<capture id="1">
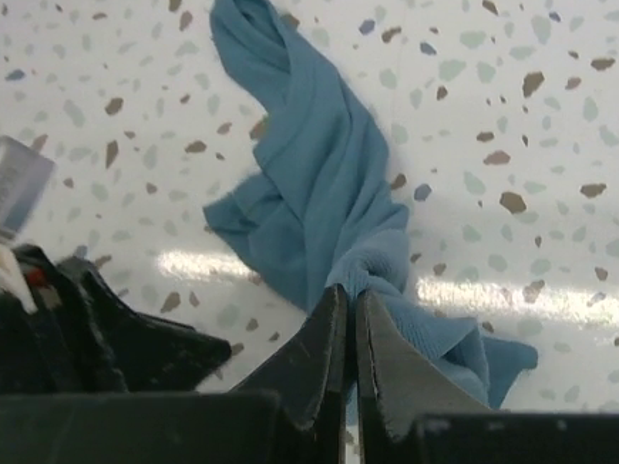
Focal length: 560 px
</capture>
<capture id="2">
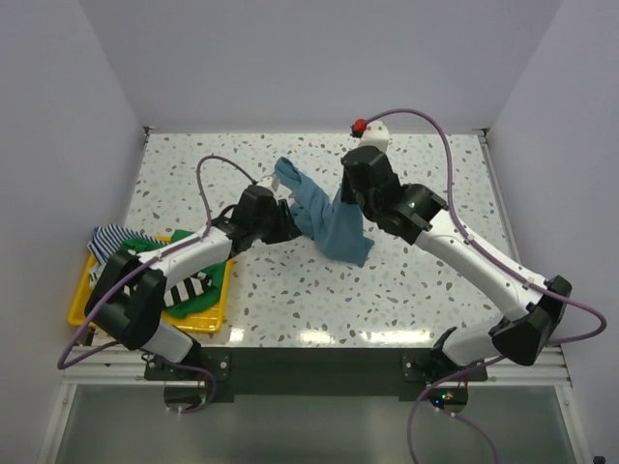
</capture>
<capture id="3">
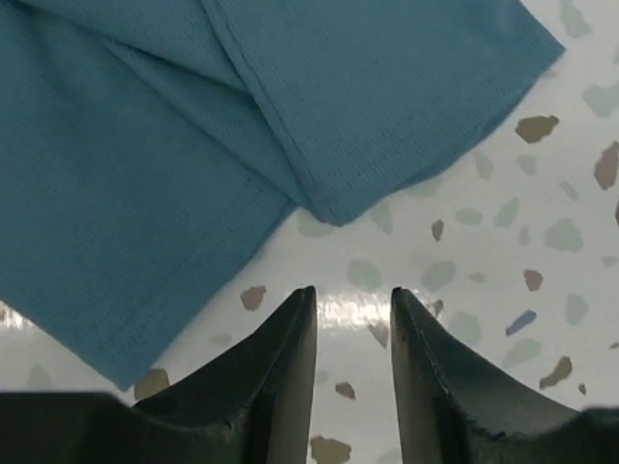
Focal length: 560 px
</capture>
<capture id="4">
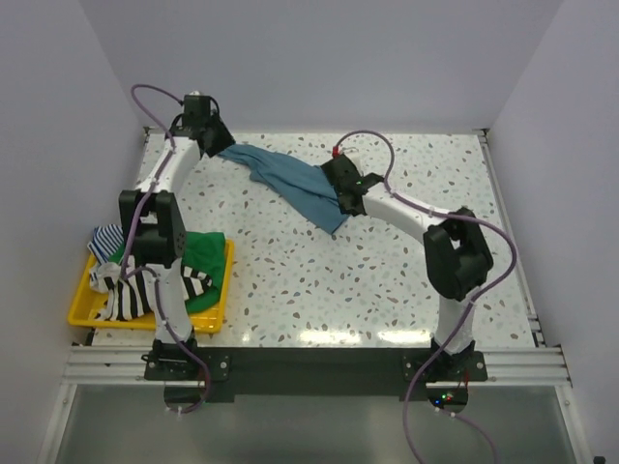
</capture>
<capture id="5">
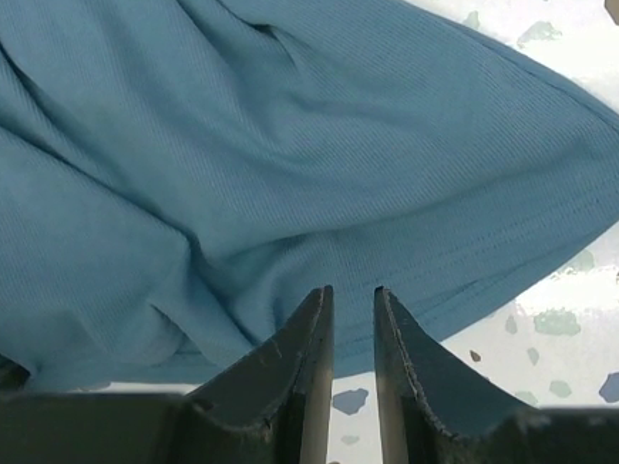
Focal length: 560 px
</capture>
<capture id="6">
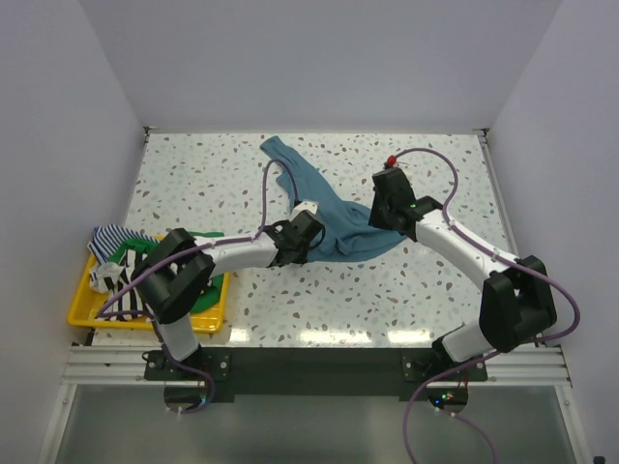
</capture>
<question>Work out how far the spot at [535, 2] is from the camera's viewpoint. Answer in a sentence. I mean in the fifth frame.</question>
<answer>The spot at [535, 2] appears at a camera distance of 21.8 centimetres.</answer>
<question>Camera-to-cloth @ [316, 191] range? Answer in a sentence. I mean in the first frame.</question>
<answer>From where the picture was taken, the cloth @ [316, 191] is about 43.3 centimetres away.</answer>
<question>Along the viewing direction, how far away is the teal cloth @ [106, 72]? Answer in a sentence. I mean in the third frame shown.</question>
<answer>The distance between the lens and the teal cloth @ [106, 72] is 18.9 centimetres.</answer>
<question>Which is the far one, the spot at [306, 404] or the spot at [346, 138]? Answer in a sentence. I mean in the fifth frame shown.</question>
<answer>Comparing the spot at [306, 404] with the spot at [346, 138], the object at greater depth is the spot at [346, 138].</answer>
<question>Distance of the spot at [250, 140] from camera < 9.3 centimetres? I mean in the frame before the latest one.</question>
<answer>no</answer>
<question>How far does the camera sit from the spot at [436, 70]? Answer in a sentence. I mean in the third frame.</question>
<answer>The spot at [436, 70] lies at roughly 19.6 centimetres from the camera.</answer>
